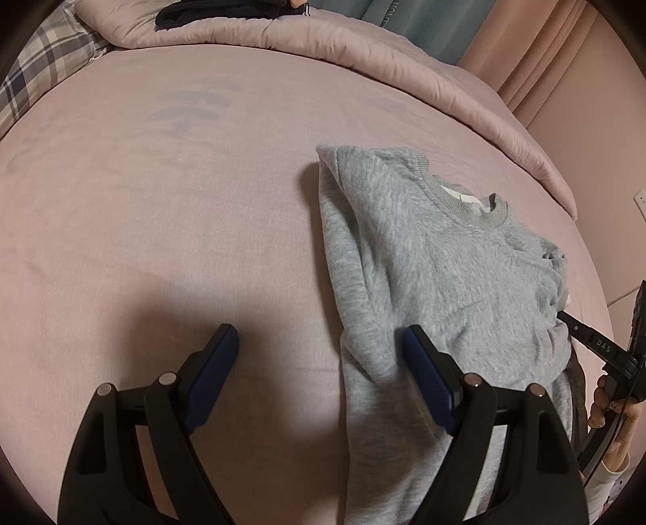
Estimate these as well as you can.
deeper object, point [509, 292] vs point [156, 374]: Point [509, 292]
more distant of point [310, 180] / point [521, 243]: Point [521, 243]
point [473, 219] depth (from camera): 212 millimetres
